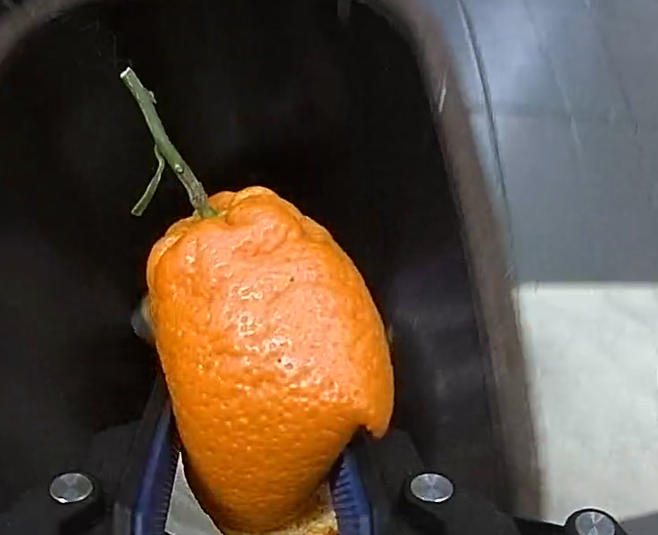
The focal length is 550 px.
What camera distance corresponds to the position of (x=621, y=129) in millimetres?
859

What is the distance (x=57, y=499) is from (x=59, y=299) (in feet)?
0.73

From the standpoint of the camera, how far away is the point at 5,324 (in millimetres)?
206

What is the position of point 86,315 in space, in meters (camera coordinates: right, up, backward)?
(-0.142, -0.029, -0.300)

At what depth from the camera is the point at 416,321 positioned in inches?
10.07

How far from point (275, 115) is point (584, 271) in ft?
2.03

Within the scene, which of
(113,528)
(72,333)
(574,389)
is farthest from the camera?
(574,389)

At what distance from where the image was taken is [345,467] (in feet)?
0.30

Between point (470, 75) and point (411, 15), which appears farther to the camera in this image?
point (470, 75)

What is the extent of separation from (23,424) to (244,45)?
21.5 centimetres

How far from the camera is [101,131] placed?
0.938ft

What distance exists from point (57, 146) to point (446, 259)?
202mm

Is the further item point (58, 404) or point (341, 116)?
point (341, 116)

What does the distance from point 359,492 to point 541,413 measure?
0.69 meters

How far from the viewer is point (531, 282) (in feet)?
2.48

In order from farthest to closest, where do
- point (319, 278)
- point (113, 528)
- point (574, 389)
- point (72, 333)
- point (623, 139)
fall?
point (623, 139), point (574, 389), point (72, 333), point (319, 278), point (113, 528)

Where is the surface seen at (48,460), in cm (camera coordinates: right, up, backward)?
(-13.1, -9.4, -22.7)

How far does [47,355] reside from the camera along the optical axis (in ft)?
0.80

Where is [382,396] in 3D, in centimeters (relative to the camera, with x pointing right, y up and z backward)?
(1.0, -2.3, -9.9)

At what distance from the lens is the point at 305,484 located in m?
0.10

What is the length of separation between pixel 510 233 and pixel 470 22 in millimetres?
420

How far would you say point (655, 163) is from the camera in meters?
0.84

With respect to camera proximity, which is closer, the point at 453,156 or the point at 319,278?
the point at 319,278
